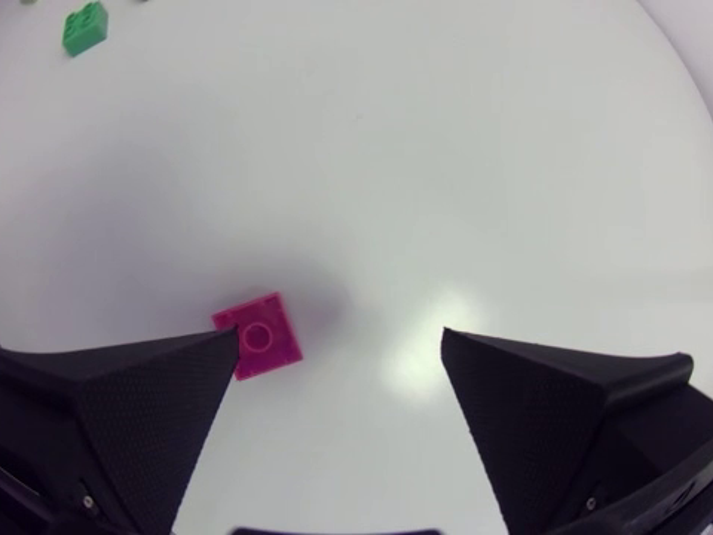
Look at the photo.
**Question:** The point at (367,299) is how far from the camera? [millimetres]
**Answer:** 171

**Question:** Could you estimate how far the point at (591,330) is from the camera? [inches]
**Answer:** 7.8

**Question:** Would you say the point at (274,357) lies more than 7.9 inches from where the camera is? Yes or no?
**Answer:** No.

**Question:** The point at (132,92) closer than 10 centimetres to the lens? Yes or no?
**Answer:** No.

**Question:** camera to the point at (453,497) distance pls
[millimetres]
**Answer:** 176

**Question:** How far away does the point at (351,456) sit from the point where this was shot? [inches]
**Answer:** 6.6

